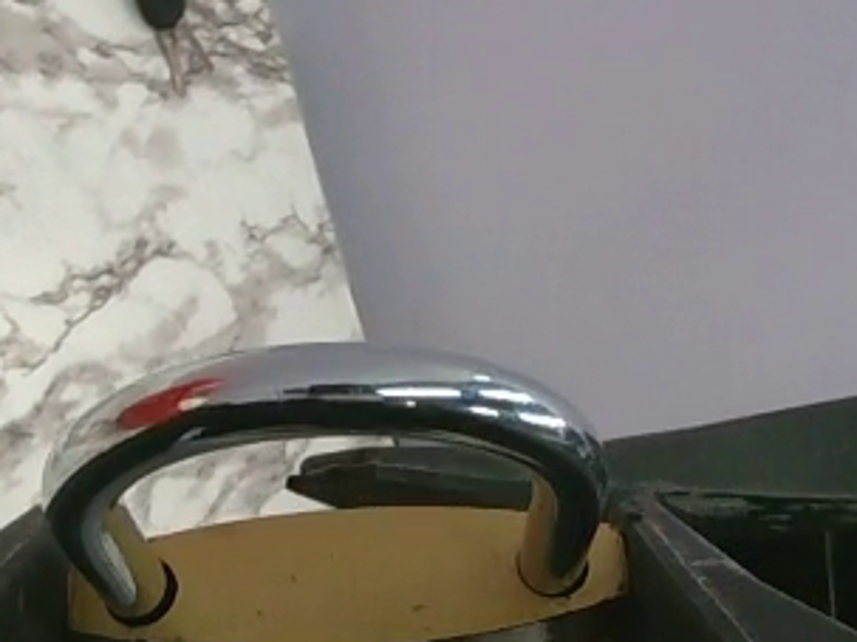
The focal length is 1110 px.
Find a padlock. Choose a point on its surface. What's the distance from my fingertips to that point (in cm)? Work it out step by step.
Where the fingertips would meet: at (356, 515), depth ≈ 14.9 cm
Padlock: at (354, 617), depth ≈ 12.1 cm
Forward = object depth - fingertip depth = 12.1 - 14.9 = -2.8 cm
Right of the fingertips ≈ 0.1 cm
Down from the fingertips ≈ 0.8 cm
Total distance = √(forward² + right² + down²) = √((-2.8)² + 0.1² + 0.8²) = 2.9 cm
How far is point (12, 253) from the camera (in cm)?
48.0
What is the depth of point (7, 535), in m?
0.12
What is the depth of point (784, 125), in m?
0.61
